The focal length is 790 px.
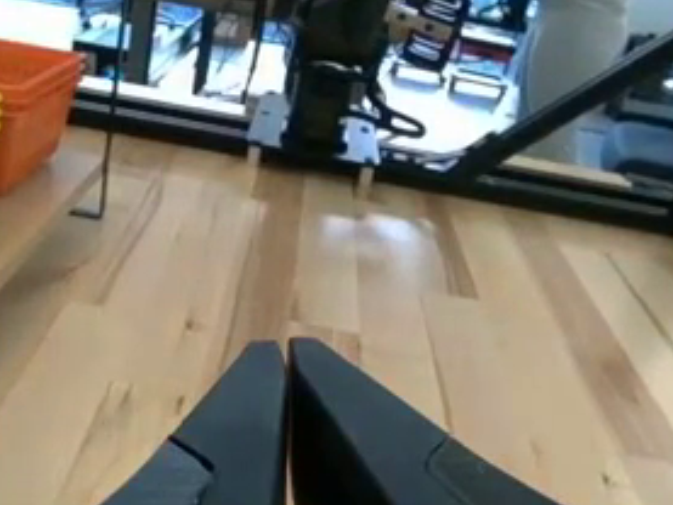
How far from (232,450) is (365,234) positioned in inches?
22.82

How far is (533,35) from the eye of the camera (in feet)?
7.560

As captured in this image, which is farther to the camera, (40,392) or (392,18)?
(392,18)

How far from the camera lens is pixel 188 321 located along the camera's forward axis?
467mm

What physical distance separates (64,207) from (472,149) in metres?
0.432

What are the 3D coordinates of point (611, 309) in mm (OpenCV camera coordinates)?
(197, 42, 616)

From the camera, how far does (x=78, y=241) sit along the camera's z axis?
525 millimetres

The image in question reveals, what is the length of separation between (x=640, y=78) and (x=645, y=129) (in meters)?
1.941

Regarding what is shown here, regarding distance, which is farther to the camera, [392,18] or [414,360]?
[392,18]

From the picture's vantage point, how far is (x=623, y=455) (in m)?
0.448

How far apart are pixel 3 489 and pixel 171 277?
21.8 cm

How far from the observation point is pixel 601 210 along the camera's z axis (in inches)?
31.30

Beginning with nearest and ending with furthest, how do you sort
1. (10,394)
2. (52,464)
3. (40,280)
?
1. (52,464)
2. (10,394)
3. (40,280)

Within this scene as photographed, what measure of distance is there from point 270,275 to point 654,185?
1.629 ft

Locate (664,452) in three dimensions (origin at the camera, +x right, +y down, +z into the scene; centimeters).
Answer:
(17.4, 10.8, 46.0)

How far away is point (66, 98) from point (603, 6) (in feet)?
6.515

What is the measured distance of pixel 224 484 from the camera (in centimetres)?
6.5

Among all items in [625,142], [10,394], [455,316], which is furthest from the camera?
[625,142]

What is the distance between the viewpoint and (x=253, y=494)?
64 mm

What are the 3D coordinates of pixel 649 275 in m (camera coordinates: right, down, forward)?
(0.253, 0.019, 0.695)

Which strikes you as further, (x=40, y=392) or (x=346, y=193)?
(x=346, y=193)

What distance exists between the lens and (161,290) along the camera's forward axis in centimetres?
49.3

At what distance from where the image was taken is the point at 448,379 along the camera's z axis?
475 millimetres
